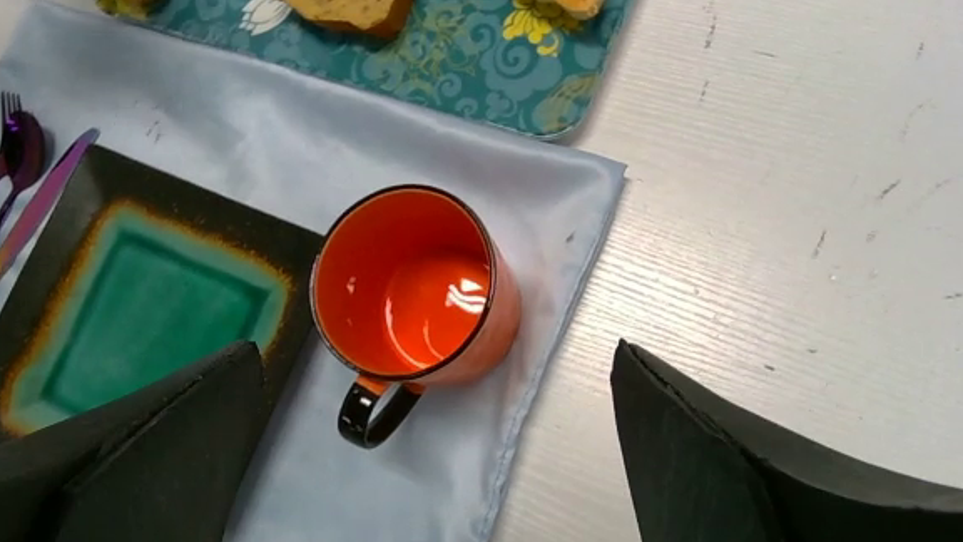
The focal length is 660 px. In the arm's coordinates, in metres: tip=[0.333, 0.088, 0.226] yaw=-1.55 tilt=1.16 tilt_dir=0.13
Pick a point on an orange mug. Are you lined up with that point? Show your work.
Orange mug: at (417, 303)
Spot straight below the gripper: (547, 415)
Gap right in the picture ≈ -0.069 m
Gap up in the picture ≈ 0.061 m
Picture right, in the arm's axes = (cos(yaw), sin(yaw)) = (cos(-1.55), sin(-1.55)) = (0.021, -1.000)
Picture up, in the arm's axes = (-sin(yaw), cos(yaw)) = (1.000, 0.021)
Move = gap right · picture right + gap up · picture up = -0.069 · (0.021, -1.000) + 0.061 · (1.000, 0.021) = (0.060, 0.070) m
Target = tip + move = (0.333, 0.088) + (0.060, 0.070) = (0.393, 0.158) m
Length of the move = √(0.060² + 0.070²) = 0.092 m
Lined up (within 0.02 m)? 0.092 ≥ 0.02, so no
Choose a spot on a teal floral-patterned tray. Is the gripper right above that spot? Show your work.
Teal floral-patterned tray: at (487, 56)
Spot straight below the gripper: (547, 415)
Gap right in the picture ≈ -0.029 m
Gap up in the picture ≈ 0.213 m
Picture right, in the arm's axes = (cos(yaw), sin(yaw)) = (cos(-1.55), sin(-1.55)) = (0.021, -1.000)
Picture up, in the arm's axes = (-sin(yaw), cos(yaw)) = (1.000, 0.021)
Move = gap right · picture right + gap up · picture up = -0.029 · (0.021, -1.000) + 0.213 · (1.000, 0.021) = (0.212, 0.033) m
Target = tip + move = (0.333, 0.088) + (0.212, 0.033) = (0.545, 0.121) m
Length of the move = √(0.212² + 0.033²) = 0.215 m
Lined up (within 0.02 m)? 0.215 ≥ 0.02, so no
